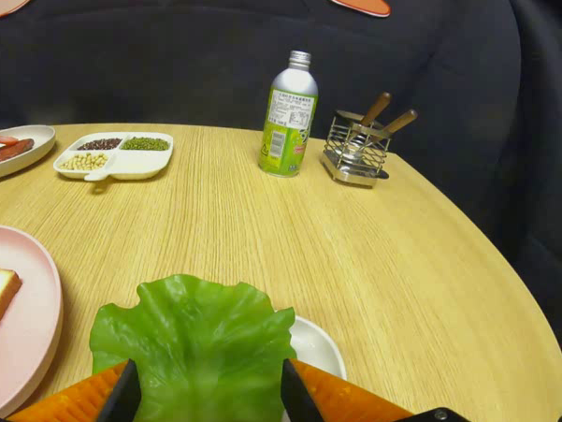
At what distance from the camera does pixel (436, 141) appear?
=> 74.8 centimetres.
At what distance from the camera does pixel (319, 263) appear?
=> 27.8 centimetres.
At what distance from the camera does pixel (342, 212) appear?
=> 37.6 centimetres.
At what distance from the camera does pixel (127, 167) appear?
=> 35.1 centimetres.
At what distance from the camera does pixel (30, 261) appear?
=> 17.0 centimetres.
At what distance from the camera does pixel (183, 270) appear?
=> 23.1 centimetres.
